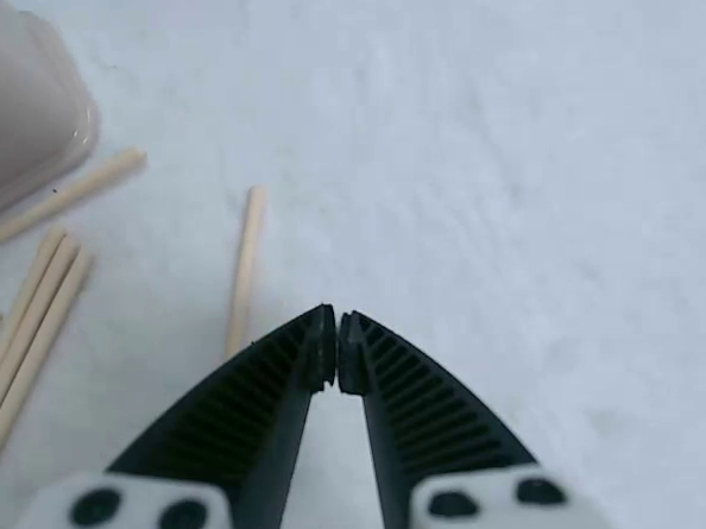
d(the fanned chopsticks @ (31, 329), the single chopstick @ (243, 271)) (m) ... 0.085
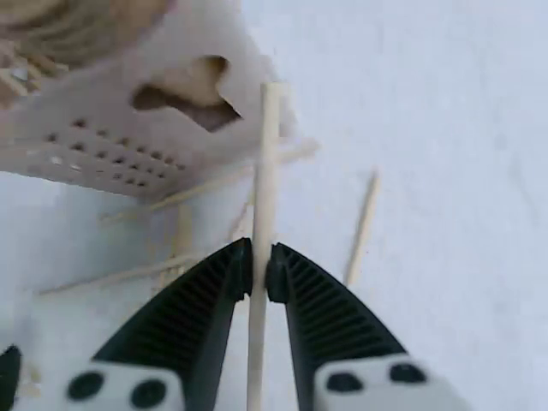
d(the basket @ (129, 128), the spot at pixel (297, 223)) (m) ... 0.138
